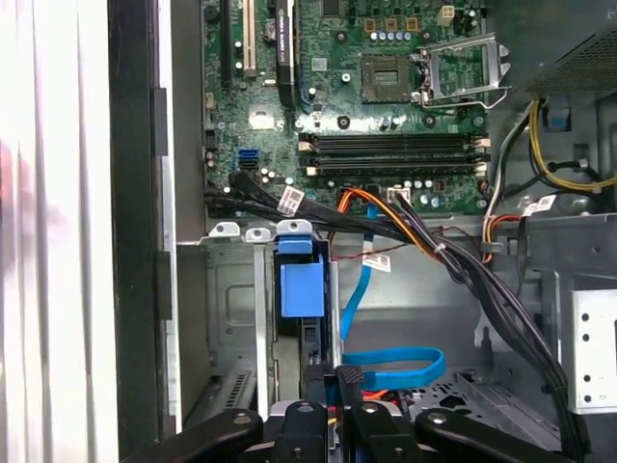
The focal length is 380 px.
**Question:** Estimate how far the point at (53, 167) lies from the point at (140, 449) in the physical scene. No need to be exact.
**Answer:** 0.29 meters

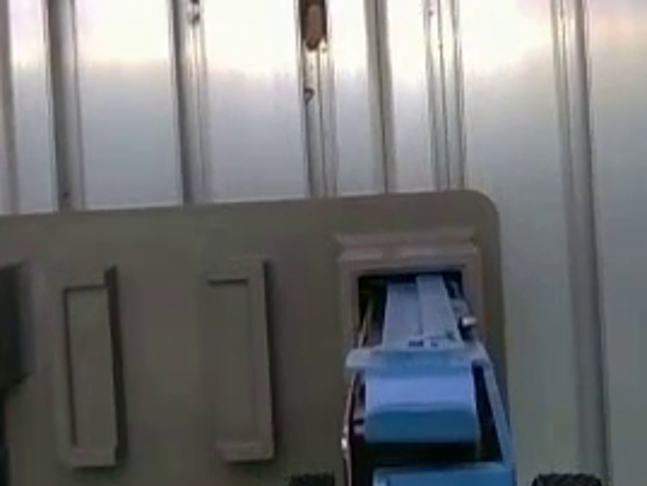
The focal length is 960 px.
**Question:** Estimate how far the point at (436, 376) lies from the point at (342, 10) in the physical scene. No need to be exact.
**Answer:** 0.18 meters

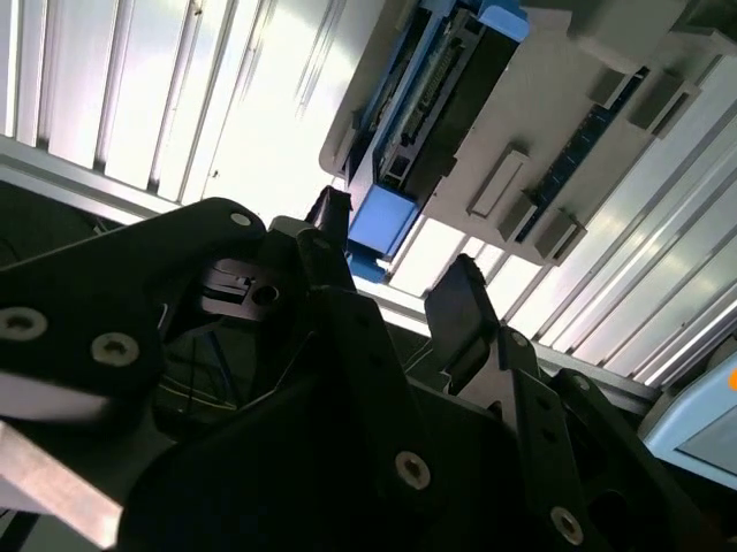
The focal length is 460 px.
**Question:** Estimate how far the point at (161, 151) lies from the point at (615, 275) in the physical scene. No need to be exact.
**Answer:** 0.38 meters

